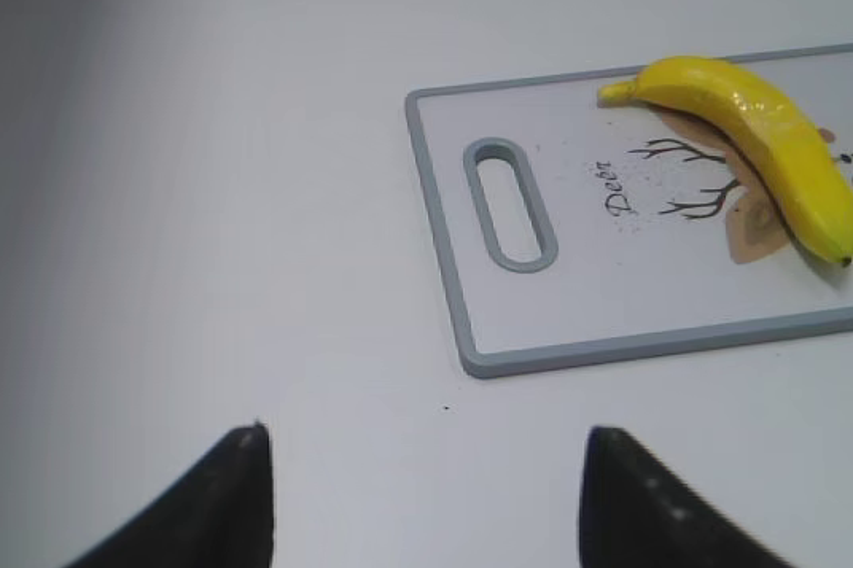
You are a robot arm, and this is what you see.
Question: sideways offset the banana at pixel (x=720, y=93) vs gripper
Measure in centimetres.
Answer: right 18.4cm

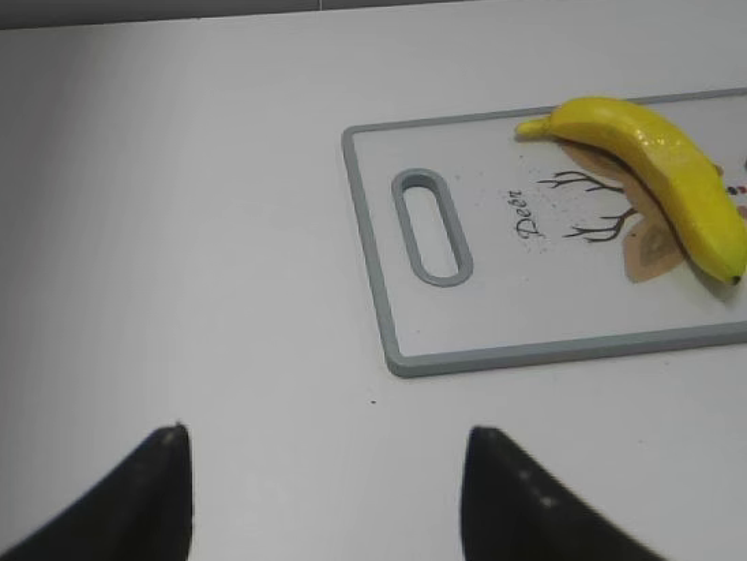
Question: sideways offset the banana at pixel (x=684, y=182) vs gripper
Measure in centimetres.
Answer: right 23.2cm

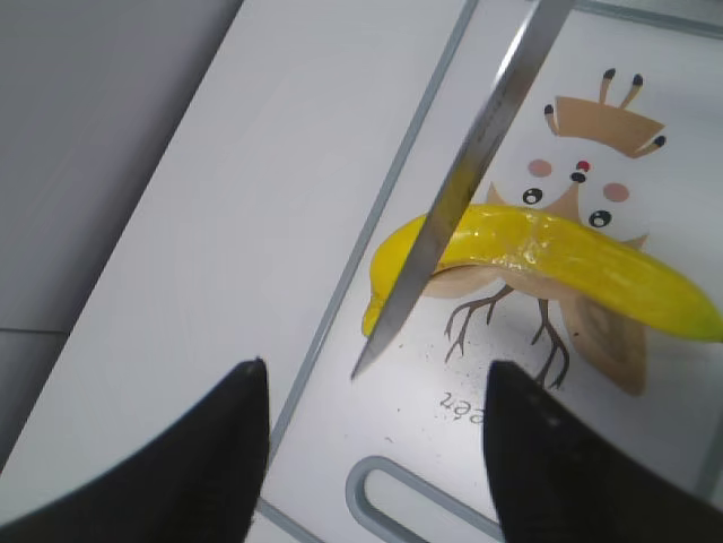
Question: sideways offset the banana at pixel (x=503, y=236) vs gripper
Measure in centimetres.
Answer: right 7.0cm

